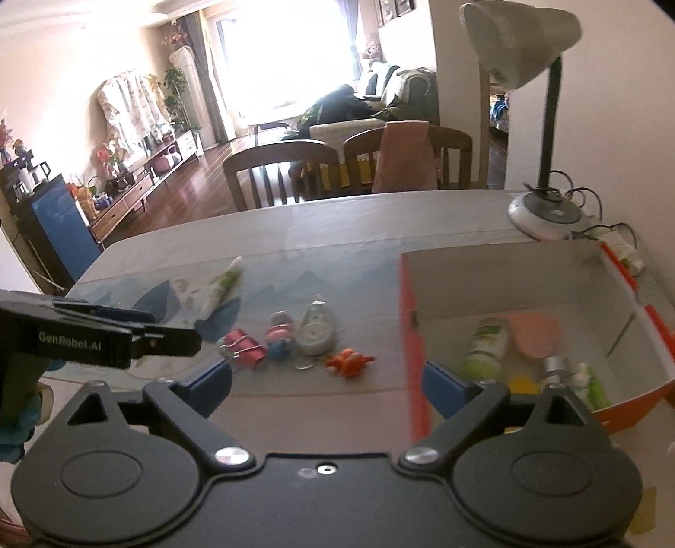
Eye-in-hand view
Prompt: Identify the one closer to the camera: the red clip located at (244,350) or the desk lamp located at (545,214).
Response: The red clip.

Prompt: closer one? the spot at pixel (109,379) / the green-white bottle located at (486,343)
Response: The green-white bottle located at (486,343).

Prompt: Can you tell me which is farther away, the orange toy located at (348,363) or the spot at pixel (151,213)?
Response: The spot at pixel (151,213).

Prompt: In this image, which is closer: the spot at pixel (126,81) or the grey-white tape dispenser located at (318,331)?
Response: The grey-white tape dispenser located at (318,331).

Prompt: Determine the additional camera distance of the spot at pixel (518,154) over the green-white tube located at (223,287).
Response: Around 46.4 cm.

